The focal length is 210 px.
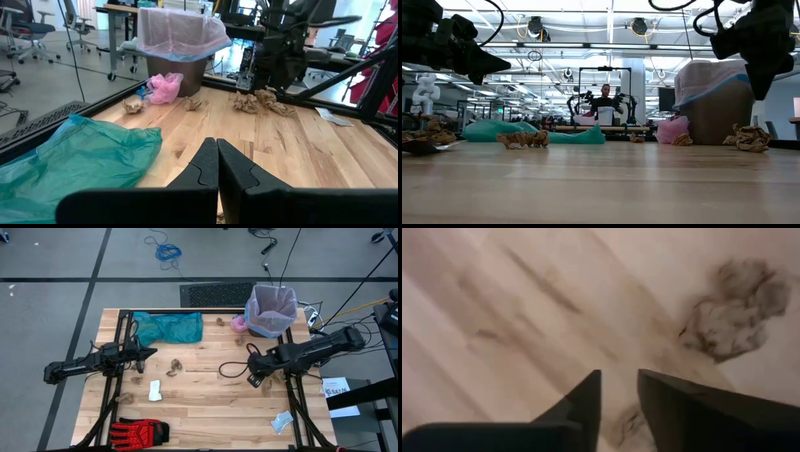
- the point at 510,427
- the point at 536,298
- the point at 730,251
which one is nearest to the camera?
the point at 510,427

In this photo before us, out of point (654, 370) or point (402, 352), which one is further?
point (402, 352)

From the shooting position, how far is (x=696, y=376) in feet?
0.67

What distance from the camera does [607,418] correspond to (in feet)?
0.75

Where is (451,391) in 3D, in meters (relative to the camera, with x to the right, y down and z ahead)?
(-0.176, 0.061, 0.244)

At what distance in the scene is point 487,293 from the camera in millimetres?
214

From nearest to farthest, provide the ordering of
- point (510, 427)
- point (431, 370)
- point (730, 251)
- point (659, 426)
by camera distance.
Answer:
point (510, 427) → point (659, 426) → point (730, 251) → point (431, 370)

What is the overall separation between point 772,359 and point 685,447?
19.5 centimetres

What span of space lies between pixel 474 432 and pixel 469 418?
26.3cm

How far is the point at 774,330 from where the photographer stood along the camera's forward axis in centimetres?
18.6

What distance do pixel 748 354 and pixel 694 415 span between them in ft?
0.56

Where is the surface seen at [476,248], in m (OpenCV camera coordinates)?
(-0.123, -0.090, 0.206)

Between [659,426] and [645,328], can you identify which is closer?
[659,426]

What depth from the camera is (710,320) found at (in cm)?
19.2

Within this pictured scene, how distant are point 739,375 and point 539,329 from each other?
198 millimetres

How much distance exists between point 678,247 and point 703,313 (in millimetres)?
63

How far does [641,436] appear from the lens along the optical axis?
227mm

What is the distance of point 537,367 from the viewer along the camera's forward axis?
8.79 inches

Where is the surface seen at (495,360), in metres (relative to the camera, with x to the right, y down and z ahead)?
(-0.115, 0.022, 0.228)

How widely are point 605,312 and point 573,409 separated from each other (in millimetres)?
147

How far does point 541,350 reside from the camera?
219 mm

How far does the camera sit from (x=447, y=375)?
241 millimetres

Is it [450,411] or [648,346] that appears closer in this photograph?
[648,346]
